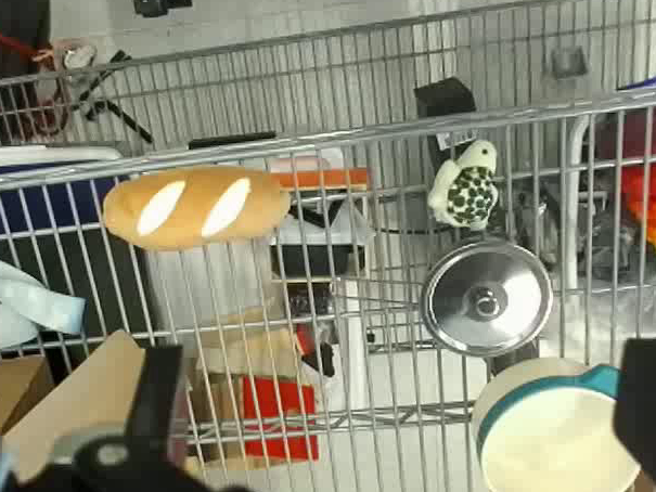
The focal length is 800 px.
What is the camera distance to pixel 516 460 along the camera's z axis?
2.212ft

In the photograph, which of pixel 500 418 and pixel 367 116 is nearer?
pixel 500 418

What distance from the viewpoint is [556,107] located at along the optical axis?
62.7 centimetres

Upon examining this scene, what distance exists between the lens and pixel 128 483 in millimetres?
107

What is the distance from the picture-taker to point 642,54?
1249mm

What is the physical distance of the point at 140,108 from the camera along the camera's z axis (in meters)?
1.316

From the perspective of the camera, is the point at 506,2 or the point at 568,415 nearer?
the point at 568,415

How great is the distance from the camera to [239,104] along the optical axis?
51.52 inches

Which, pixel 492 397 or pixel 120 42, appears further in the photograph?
pixel 120 42

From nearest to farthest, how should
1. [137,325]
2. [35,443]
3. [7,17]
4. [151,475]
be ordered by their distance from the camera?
[151,475] < [35,443] < [137,325] < [7,17]

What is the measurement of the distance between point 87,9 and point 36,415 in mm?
895

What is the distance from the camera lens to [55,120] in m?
1.321

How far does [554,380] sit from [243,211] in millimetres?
283

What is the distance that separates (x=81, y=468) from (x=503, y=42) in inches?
48.01

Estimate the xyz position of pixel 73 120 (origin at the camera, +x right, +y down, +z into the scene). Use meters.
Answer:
(-0.431, -0.212, 1.328)

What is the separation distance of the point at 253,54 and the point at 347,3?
166mm

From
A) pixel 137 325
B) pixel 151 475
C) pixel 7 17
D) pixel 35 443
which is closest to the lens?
pixel 151 475

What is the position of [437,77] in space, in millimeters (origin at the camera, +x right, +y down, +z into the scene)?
(168, -263, 1279)

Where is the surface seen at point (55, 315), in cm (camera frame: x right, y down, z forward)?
(-22.4, 5.7, 63.6)

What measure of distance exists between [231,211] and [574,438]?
1.126 feet

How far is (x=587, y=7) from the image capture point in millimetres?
1230

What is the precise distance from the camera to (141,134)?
1.307 m

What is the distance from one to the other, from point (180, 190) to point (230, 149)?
85 millimetres
